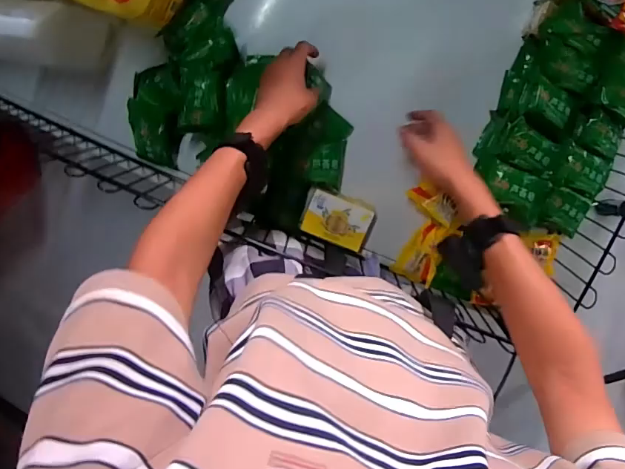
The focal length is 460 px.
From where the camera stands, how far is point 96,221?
1348mm

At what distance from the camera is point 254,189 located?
27.37 inches

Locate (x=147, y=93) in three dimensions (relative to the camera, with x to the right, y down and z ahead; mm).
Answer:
(-254, -201, 621)

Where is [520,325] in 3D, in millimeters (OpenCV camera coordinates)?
(197, 89, 399)

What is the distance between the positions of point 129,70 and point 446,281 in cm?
62.1

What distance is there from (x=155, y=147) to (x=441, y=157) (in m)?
0.413

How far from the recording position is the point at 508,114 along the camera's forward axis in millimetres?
603

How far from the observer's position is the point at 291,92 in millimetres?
525

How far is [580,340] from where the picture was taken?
0.339m

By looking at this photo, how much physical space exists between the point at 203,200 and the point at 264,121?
154mm

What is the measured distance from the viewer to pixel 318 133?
0.648 meters

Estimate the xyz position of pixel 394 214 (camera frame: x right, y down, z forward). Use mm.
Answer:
(160, -39, 879)

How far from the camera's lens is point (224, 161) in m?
0.434

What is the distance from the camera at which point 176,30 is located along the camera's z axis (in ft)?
1.946

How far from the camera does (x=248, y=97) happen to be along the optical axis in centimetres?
62.7

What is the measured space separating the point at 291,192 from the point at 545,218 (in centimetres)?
38.5
